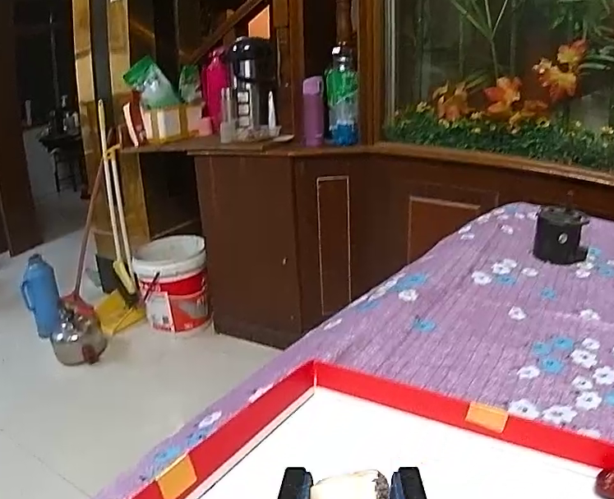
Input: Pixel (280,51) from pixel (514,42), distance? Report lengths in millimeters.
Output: ~808 millimeters
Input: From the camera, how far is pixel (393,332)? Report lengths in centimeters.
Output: It's roughly 42.2 centimeters from the lens.
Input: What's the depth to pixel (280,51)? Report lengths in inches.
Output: About 68.5 inches.
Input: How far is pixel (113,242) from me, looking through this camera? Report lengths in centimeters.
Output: Depth: 220.4 centimeters.
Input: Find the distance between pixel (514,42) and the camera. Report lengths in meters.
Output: 1.327 meters.
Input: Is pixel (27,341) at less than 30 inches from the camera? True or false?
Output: False.
